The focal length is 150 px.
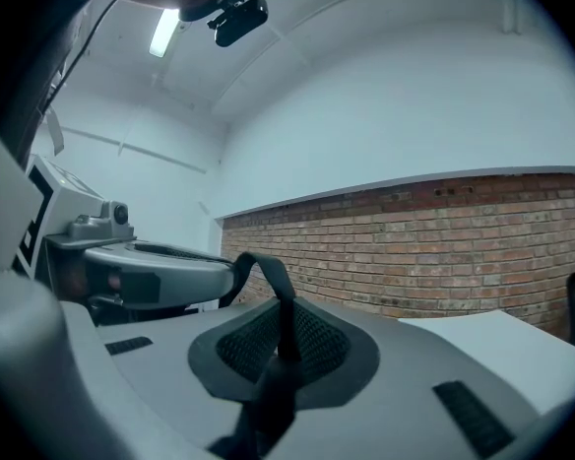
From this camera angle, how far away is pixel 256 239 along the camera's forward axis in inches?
59.41

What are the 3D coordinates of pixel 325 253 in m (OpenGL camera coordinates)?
(0.256, -0.161, -0.988)

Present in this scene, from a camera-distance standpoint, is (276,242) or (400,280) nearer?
(400,280)

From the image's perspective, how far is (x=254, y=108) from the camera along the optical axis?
1.756 meters

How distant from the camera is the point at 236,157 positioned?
1.809 m

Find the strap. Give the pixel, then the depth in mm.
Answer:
(275, 272), 107 mm

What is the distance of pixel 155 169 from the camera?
1.498 metres

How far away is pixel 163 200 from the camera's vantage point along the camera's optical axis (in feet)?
5.295

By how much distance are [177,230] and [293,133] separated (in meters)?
1.847

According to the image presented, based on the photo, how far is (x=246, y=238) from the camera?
64.23 inches

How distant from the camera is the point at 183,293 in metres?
0.081

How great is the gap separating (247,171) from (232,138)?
3.328ft

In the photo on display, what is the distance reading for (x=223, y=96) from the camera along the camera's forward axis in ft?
5.338

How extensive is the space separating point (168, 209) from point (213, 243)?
0.772 meters

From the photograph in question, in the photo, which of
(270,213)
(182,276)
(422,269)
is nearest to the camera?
(182,276)

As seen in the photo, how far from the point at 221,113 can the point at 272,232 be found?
2.250 meters

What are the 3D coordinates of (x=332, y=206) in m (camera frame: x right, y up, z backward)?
(0.310, 0.163, -1.001)

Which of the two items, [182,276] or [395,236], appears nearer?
[182,276]
